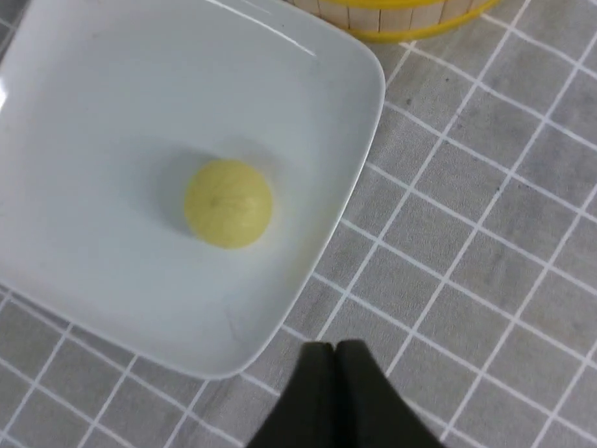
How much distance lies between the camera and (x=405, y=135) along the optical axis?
0.38m

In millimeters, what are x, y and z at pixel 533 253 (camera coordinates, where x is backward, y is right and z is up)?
(-366, 146, -18)

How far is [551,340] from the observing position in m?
0.36

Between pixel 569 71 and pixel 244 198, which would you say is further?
pixel 569 71

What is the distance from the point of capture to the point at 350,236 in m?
0.38

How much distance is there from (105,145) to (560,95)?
29.4cm

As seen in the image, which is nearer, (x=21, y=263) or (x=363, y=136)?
(x=363, y=136)

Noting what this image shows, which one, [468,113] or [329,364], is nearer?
[329,364]

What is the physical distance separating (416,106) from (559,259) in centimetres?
13.1

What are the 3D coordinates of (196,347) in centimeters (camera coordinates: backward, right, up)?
(-37.2, -6.4, -7.8)

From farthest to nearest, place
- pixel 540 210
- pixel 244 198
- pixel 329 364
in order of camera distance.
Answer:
pixel 540 210, pixel 244 198, pixel 329 364

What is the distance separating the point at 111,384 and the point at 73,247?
94 mm

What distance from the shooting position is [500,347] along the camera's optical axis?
36.4 centimetres

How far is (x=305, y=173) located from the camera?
0.38 metres

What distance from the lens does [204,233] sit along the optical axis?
35.0 cm

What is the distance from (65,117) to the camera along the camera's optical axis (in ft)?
1.30

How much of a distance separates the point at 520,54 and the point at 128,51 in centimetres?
25.4

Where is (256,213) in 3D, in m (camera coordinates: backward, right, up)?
(-0.342, -0.024, 0.006)

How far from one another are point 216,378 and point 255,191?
116 mm

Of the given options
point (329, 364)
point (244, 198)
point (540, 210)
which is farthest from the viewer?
point (540, 210)

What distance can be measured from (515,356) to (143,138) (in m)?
0.28

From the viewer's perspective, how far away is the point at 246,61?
0.38 meters

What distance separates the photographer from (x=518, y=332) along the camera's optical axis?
0.36m
